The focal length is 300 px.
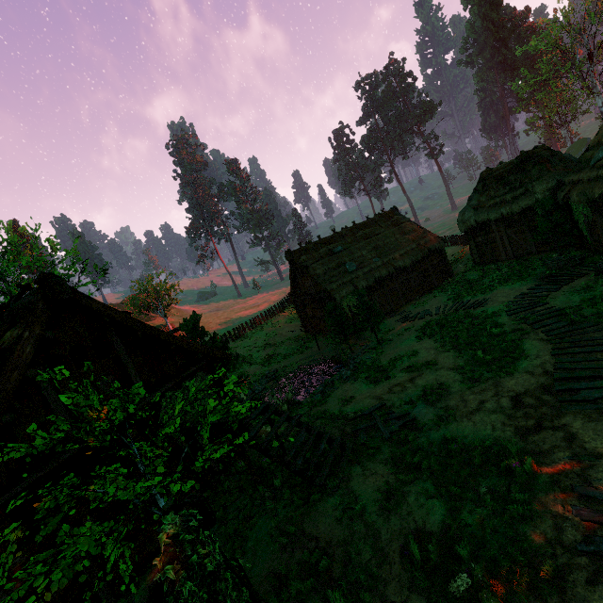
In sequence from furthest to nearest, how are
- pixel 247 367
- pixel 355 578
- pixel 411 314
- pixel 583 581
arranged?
1. pixel 247 367
2. pixel 411 314
3. pixel 355 578
4. pixel 583 581

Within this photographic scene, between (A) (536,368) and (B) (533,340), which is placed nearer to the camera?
(A) (536,368)

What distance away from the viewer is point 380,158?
7369 centimetres

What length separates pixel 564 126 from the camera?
5481 centimetres

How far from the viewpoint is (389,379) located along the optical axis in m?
12.9

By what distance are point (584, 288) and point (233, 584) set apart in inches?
635

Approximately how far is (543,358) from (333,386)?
871 cm

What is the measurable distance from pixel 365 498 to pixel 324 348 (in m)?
16.6

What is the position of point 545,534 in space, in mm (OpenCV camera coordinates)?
(3929, 3761, 4863)

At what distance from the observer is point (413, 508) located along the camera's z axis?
6.41 metres

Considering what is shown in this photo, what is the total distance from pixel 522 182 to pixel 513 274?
254 inches

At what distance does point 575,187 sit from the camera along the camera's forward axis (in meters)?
15.5

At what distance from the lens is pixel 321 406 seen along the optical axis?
1345cm

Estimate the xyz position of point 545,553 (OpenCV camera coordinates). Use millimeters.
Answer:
(3722, 3837, 4590)

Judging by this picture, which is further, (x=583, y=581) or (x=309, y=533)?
(x=309, y=533)

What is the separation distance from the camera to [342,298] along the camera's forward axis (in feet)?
73.9

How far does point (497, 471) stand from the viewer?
6234 millimetres

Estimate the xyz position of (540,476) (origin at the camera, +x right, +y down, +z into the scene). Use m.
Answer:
(4.65, 3.40, 5.87)

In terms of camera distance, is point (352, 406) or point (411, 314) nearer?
point (352, 406)

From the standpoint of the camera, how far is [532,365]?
372 inches

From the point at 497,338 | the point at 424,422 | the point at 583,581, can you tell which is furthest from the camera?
the point at 497,338

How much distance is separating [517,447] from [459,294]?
15906 mm

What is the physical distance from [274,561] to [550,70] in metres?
82.7
